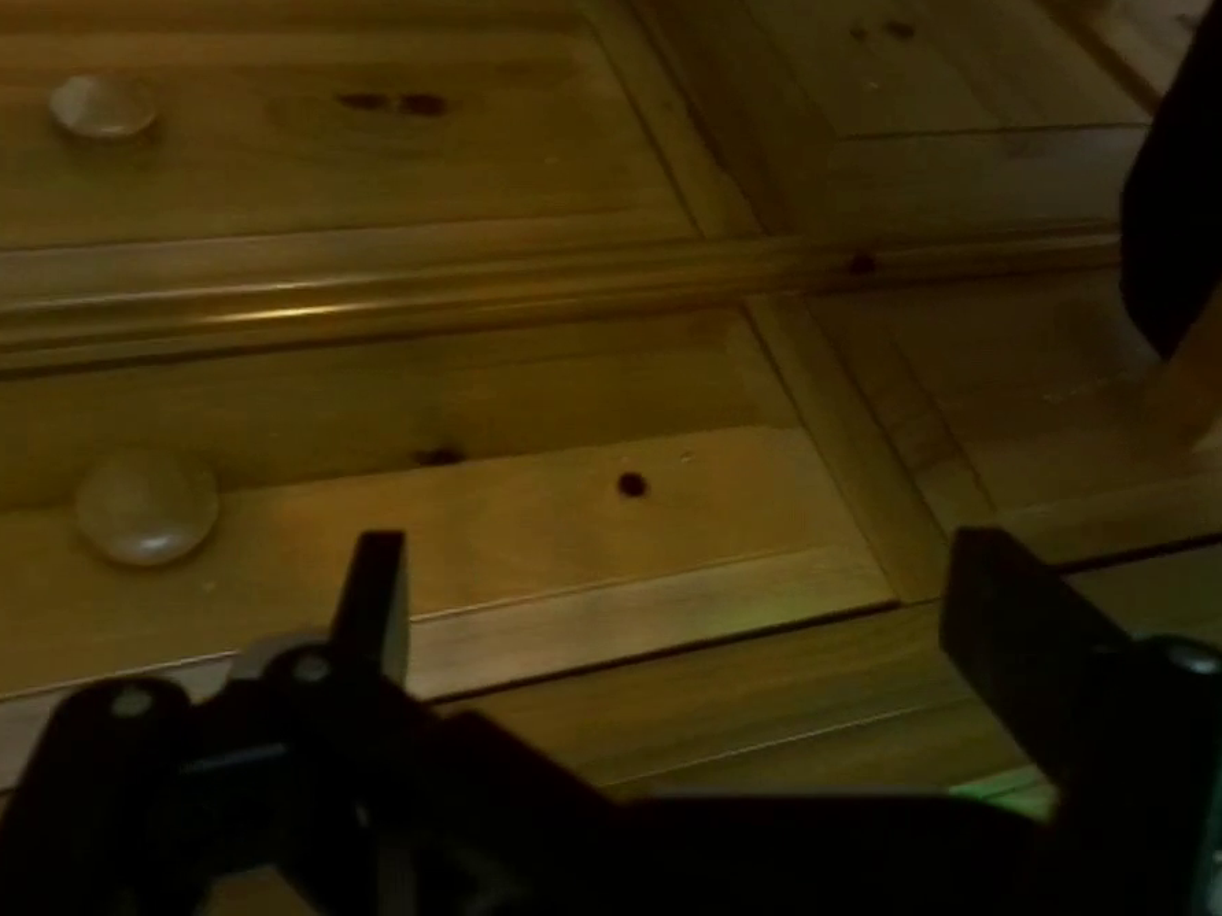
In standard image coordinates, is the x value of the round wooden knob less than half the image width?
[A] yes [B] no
A
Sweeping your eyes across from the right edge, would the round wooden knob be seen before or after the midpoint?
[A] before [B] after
B
